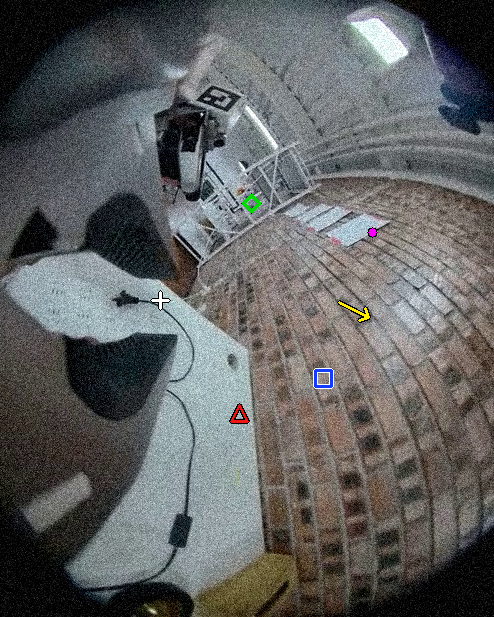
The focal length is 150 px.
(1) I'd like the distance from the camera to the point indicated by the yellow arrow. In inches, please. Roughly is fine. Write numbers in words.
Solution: fifteen inches
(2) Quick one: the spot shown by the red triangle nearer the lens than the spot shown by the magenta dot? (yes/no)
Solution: yes
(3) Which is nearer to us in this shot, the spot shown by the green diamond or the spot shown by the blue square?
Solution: the spot shown by the blue square
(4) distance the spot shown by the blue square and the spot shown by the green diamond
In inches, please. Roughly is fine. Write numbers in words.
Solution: ninety-five inches
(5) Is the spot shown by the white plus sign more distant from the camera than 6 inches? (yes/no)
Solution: yes
